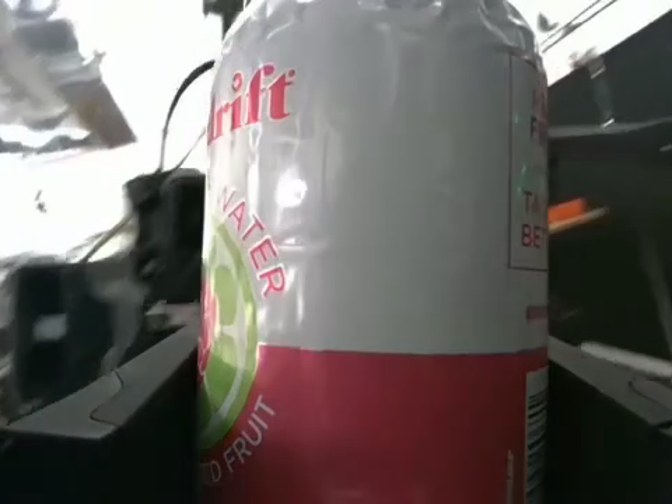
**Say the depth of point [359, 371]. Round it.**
0.06 metres

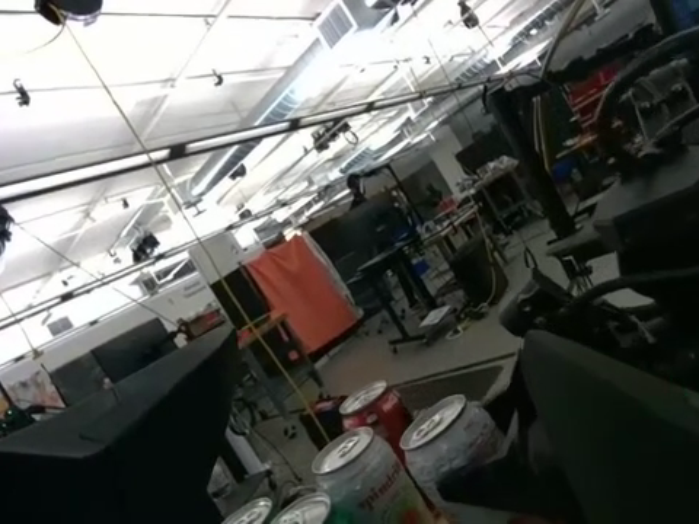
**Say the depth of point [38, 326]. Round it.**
3.86 metres

